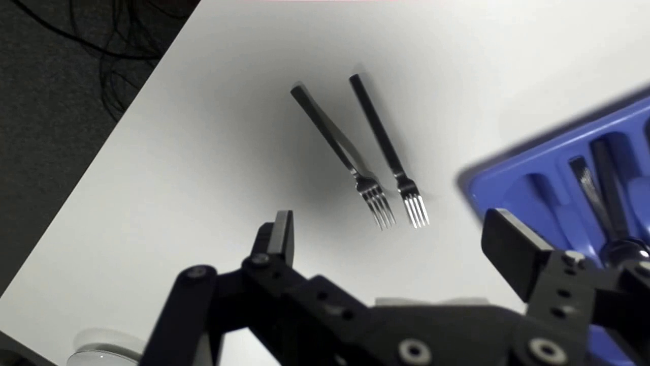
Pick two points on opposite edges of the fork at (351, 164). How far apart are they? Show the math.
True size ≈ 20.7 cm
Edge pixels: (300, 85), (391, 225)
Size in the image = √((391 - 300)² + (225 - 85)²) = 167 px
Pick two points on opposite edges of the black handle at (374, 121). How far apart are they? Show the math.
True size ≈ 12.8 cm
Edge pixels: (352, 76), (401, 177)
Size in the image = √((401 - 352)² + (177 - 76)²) = 112 px
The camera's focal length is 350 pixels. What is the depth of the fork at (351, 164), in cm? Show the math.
Distance from the camera = focal length × true size / size in the image = 350 × 20.7 / 167 = 43.4 cm
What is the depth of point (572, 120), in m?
0.35
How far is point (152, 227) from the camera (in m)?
0.53
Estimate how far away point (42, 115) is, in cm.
156.9
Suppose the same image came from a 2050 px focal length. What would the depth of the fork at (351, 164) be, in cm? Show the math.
Distance from the camera = focal length × true size / size in the image = 2050 × 20.7 / 167 = 254.1 cm
